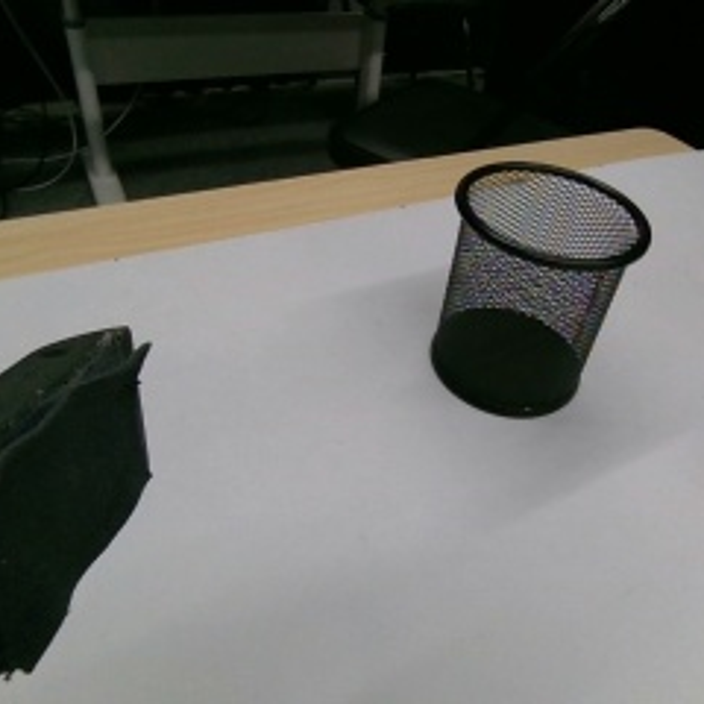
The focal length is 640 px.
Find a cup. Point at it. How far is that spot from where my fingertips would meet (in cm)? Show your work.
Where the fingertips would meet: at (463, 363), depth ~ 11.2 cm
Cup: at (541, 286), depth ~ 27.1 cm
Ahead = object depth - fingertip depth = 27.1 - 11.2 = 15.9 cm
Right of the fingertips ~ 4.7 cm
Down from the fingertips ~ -3.0 cm
Straight-line distance = sqrt(ahead**2 + right**2 + down**2) = sqrt(15.9**2 + 4.7**2 + (-3.0)**2) = 16.8 cm
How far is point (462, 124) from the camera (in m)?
1.129
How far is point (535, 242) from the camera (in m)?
0.339
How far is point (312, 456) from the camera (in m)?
0.291
